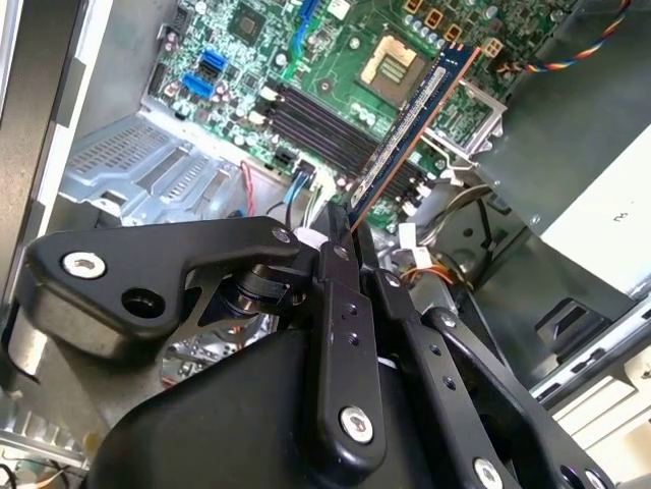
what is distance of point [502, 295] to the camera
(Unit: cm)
I'd estimate 37cm.

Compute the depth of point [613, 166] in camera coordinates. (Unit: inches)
The depth is 8in.

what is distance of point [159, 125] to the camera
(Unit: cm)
Roughly 34cm from the viewpoint.

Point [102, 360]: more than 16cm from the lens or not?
No.

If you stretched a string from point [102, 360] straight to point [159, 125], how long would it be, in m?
Roughly 0.31m in a straight line.

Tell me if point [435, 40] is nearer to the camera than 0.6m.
Yes.

